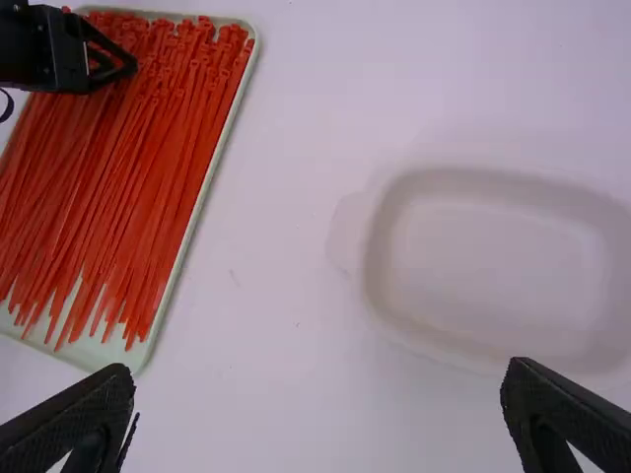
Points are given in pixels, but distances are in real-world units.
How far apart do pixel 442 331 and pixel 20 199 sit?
1.470ft

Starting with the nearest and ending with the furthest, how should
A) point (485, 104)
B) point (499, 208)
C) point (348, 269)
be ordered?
point (348, 269)
point (499, 208)
point (485, 104)

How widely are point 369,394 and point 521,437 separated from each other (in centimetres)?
22.4

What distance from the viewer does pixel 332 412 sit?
302mm

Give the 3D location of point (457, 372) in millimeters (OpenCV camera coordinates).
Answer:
(106, 99, 289)

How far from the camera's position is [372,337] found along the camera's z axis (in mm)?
308

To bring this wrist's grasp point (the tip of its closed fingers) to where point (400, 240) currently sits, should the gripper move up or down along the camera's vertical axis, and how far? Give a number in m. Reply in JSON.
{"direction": "up", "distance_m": 0.035}

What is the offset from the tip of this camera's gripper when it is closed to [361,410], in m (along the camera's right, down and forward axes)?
(0.034, 0.096, 0.203)

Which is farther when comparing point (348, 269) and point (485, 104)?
point (485, 104)

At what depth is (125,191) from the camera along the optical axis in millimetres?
383

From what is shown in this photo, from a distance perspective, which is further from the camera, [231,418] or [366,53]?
[366,53]

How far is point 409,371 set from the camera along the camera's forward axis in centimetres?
29.6

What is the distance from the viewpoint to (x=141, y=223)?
372mm

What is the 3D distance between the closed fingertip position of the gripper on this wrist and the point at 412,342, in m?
0.186

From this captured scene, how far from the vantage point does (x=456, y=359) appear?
0.262 meters

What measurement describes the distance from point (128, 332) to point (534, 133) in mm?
393

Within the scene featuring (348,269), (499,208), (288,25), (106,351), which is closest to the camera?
(348,269)

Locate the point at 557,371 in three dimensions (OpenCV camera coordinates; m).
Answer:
(0.164, 0.088, 0.260)

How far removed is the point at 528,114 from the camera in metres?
0.322

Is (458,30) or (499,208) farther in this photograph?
(458,30)

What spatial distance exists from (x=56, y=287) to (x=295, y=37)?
0.348 meters

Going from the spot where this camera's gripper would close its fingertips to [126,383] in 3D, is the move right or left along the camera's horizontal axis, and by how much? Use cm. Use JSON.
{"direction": "left", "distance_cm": 4.7}

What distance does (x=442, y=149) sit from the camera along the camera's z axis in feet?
1.086

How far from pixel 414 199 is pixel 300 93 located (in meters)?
0.157

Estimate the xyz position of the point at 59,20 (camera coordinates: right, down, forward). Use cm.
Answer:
(-20.8, -17.9, 31.1)

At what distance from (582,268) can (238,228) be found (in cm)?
28.0

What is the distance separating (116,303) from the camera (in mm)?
359
